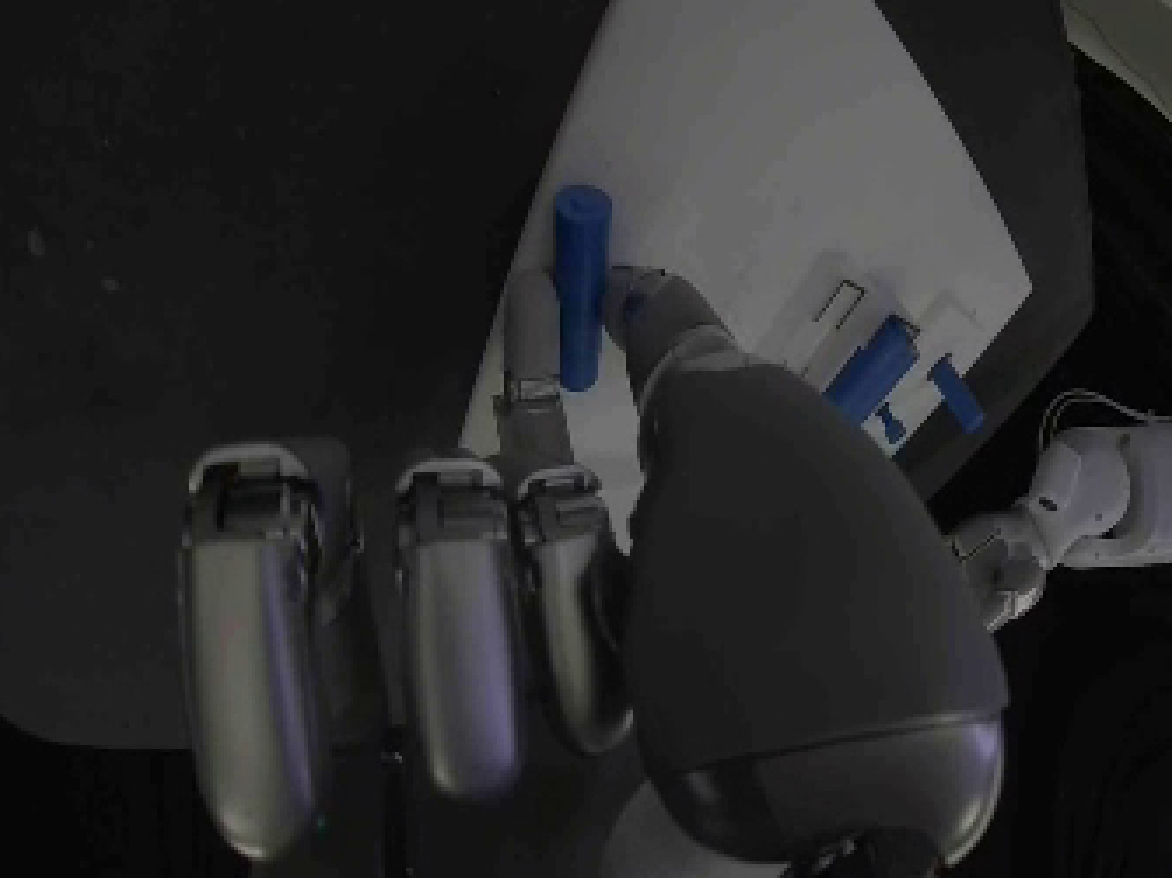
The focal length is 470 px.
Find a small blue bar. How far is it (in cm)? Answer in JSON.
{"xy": [582, 211], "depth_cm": 11.4}
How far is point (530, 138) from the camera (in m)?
0.108
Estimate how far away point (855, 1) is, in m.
0.115
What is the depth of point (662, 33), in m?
0.103
